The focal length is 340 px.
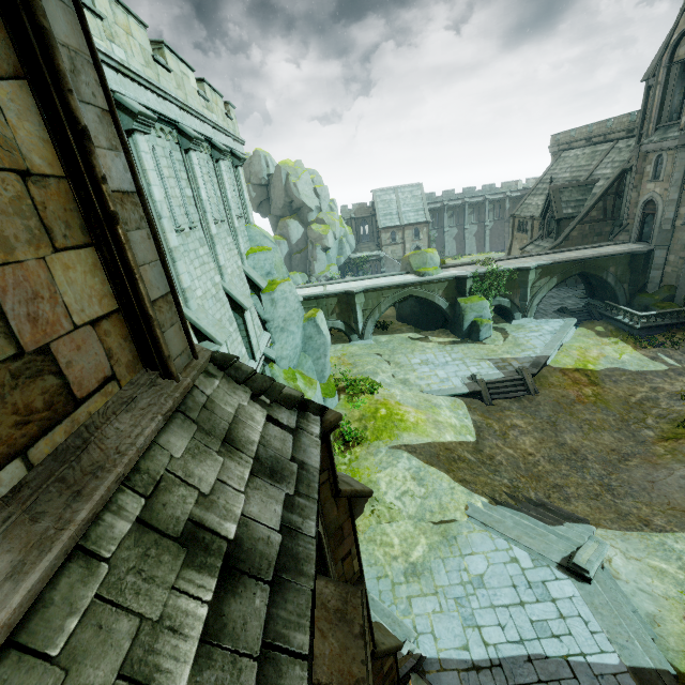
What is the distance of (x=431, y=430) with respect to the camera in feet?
59.3

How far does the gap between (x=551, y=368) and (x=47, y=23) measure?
27.7 meters

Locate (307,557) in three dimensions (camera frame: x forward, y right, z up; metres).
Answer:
(2.89, -0.29, -1.81)

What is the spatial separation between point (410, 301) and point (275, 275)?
17.2 meters

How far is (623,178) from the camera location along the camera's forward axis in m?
33.3

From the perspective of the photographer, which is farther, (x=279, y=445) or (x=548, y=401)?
(x=548, y=401)

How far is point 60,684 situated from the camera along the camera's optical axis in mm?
1494

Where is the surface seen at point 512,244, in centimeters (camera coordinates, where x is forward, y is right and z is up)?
(4828, 2391, 1381)

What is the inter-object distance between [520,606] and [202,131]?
756 inches

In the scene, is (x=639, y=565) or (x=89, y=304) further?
(x=639, y=565)

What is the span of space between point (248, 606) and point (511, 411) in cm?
2116

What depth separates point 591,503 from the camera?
14.6 m

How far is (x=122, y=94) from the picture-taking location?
7.74 metres

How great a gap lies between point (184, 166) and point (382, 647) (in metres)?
14.2

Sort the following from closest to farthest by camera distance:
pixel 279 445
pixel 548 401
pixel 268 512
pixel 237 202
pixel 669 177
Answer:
pixel 268 512 < pixel 279 445 < pixel 237 202 < pixel 548 401 < pixel 669 177

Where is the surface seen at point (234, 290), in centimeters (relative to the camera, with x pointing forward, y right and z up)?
(1309, -411, 198)

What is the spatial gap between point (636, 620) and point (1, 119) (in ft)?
53.6

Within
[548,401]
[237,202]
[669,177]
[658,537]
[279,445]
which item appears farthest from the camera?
[669,177]

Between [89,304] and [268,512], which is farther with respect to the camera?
[268,512]

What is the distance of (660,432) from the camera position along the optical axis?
18141 millimetres

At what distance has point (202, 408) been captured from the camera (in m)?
3.34

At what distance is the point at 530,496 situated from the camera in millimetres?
14984

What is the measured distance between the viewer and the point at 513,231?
4759 cm
